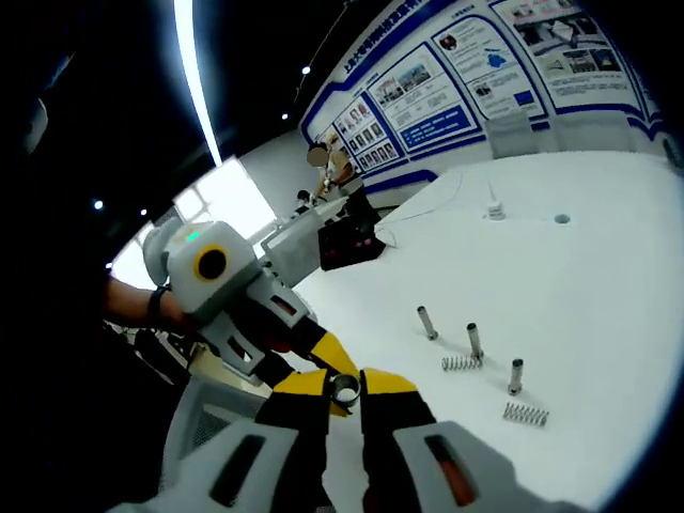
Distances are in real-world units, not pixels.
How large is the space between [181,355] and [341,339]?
387.3cm

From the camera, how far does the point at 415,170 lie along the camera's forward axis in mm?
2742

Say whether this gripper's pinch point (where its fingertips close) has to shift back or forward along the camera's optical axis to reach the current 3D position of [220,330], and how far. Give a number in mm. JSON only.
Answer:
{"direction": "forward", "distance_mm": 23}

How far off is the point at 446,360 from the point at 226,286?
0.837 feet

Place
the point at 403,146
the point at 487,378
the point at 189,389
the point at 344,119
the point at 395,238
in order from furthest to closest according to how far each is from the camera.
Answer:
1. the point at 344,119
2. the point at 403,146
3. the point at 395,238
4. the point at 189,389
5. the point at 487,378

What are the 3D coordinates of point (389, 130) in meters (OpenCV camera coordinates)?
(0.578, -1.772, 2.560)

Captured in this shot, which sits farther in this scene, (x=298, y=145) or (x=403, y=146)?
(x=298, y=145)

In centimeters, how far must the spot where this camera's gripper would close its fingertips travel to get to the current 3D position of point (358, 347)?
25.1

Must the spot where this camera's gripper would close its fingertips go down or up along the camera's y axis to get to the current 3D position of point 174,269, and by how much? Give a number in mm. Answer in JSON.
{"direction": "up", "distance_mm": 58}

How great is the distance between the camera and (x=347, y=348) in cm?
37.4

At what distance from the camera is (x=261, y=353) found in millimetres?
141

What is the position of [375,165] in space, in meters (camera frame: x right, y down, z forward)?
(0.473, -1.584, 3.306)

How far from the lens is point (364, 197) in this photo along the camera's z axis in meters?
2.50

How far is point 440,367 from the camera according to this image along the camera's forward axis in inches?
9.75

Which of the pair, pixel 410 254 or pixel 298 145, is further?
pixel 298 145

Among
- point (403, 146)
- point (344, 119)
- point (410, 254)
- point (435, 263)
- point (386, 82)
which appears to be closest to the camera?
point (435, 263)

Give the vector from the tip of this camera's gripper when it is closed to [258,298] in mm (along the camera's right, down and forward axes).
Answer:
(-74, -35, 43)

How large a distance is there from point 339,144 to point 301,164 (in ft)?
3.79

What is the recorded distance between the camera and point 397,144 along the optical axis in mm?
2654

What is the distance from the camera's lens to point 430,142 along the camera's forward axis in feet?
7.28

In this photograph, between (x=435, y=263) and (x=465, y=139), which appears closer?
(x=435, y=263)

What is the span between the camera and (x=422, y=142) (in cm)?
230.5

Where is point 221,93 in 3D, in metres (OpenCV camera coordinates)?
(-1.815, -2.507, 2.188)

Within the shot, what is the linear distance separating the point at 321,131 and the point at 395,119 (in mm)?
1952

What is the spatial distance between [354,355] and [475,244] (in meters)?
0.33

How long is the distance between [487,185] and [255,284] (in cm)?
77.4

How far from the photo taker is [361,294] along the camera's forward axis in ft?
1.66
